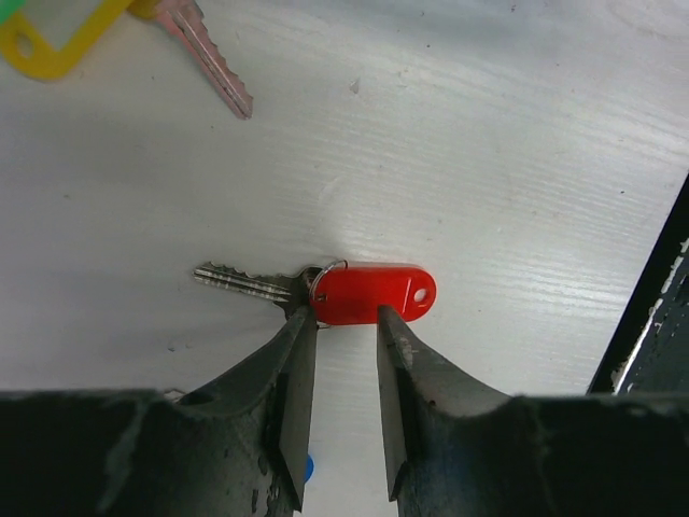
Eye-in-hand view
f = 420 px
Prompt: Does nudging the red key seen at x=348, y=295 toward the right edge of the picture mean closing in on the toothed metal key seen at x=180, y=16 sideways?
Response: No.

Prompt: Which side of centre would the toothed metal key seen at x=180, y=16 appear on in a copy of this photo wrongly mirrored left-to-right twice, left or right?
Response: Left.

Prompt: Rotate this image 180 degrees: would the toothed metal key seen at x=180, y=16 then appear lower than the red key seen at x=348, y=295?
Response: Yes.

